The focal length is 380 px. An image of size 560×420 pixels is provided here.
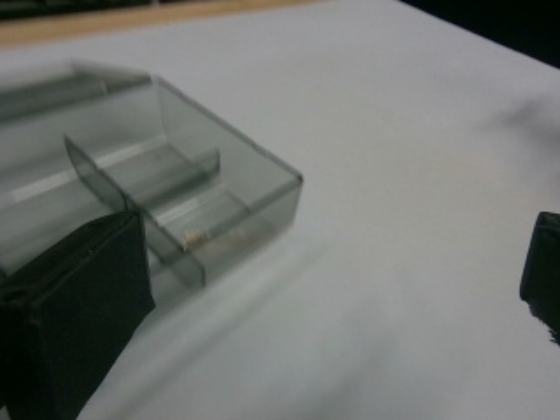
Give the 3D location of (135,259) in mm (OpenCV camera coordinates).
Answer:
(-30, 10, 81)

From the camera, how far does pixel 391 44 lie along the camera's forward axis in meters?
0.47

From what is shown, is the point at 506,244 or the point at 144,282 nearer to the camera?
the point at 144,282

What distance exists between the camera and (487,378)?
0.17m

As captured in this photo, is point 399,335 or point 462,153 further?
point 462,153

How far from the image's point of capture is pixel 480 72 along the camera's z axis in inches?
17.83

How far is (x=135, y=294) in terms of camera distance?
3.18 inches

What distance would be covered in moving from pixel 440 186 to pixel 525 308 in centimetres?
10.4

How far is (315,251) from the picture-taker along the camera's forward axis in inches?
8.53

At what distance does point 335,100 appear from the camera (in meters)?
0.35

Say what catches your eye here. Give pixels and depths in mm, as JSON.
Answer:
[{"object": "box", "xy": [146, 175], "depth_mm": 238}]

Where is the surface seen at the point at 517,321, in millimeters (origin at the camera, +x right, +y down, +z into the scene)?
(130, 61, 201)

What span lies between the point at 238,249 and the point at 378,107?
228mm

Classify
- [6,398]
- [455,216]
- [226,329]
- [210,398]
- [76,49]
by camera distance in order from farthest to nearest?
[76,49] → [455,216] → [226,329] → [210,398] → [6,398]

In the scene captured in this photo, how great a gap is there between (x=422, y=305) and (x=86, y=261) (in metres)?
0.18

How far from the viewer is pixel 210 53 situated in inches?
14.91

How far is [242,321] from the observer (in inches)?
7.09

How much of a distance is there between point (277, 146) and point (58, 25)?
270 mm
